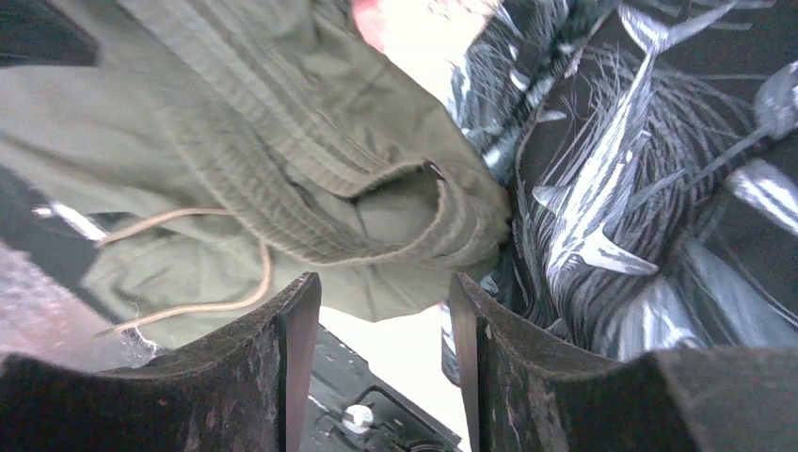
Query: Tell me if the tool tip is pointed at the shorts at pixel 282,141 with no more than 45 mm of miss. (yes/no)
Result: No.
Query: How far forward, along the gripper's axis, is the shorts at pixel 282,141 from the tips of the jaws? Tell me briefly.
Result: The approach depth from the fingertips to the shorts at pixel 282,141 is about 166 mm.
